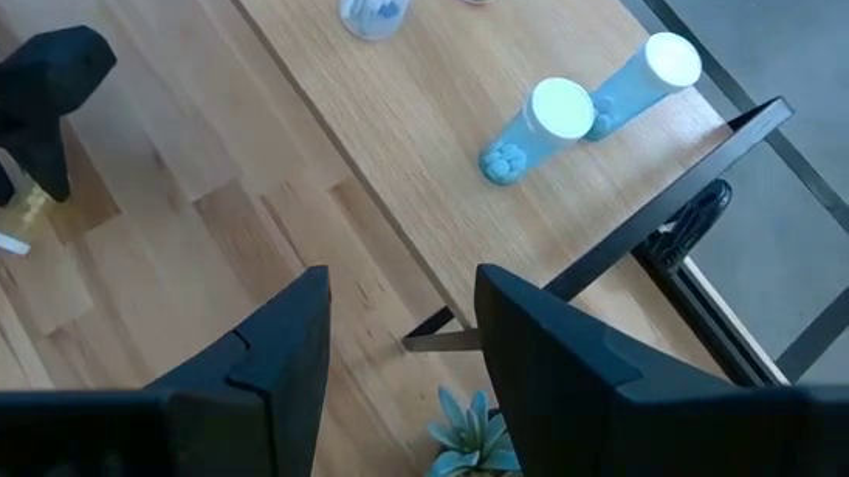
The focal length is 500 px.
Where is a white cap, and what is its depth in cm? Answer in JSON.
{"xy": [671, 53], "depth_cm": 21.6}
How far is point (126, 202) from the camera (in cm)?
35.9
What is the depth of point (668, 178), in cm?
26.6
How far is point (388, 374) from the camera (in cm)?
35.5
